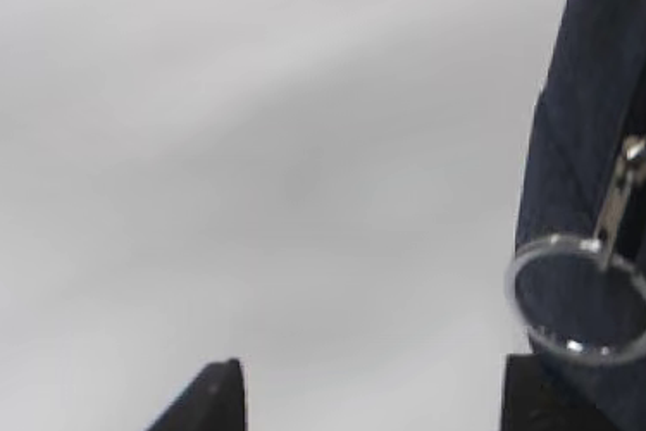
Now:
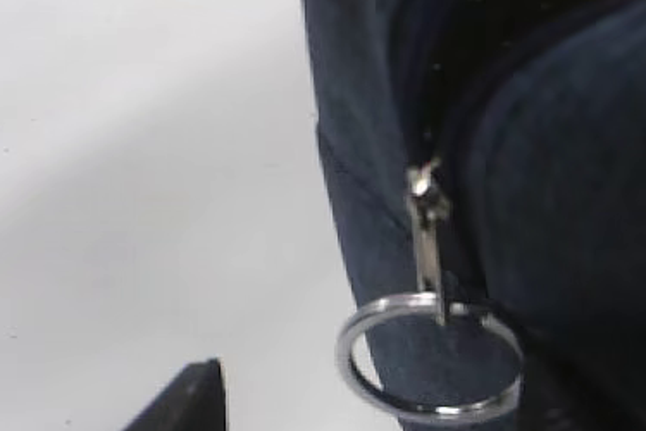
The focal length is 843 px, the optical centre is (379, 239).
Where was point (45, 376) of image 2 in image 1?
[238, 267]
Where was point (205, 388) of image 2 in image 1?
on the gripper
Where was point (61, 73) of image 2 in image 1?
[266, 21]
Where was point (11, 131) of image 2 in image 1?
[221, 64]
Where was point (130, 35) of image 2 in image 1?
out of view
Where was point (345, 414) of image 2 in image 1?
[481, 344]
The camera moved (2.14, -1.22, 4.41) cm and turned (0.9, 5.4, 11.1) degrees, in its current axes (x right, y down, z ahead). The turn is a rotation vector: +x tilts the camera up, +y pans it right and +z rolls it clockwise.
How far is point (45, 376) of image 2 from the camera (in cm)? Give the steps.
Match in image 1: (238, 267)
Lens distortion: small
With the camera's turn undone = (238, 267) rotated by (-0.9, -5.4, -11.1) degrees = (165, 316)
Parallax in x = 165 − 45 = 120 px
Pixels from centre = 165 − 379 = -214 px
Depth = (focal length × move right − pixels from centre × move ahead) / parallax = (843 × 2.14 − (-214) × 4.41) / 120 = (1804.02 − (-943.74)) / 120 = 2747.76 / 120 = 22.9 cm
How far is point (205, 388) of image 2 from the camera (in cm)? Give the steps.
Match in image 1: it moves with the camera, so can't triangulate
Estimated depth ≈ 10.5 cm
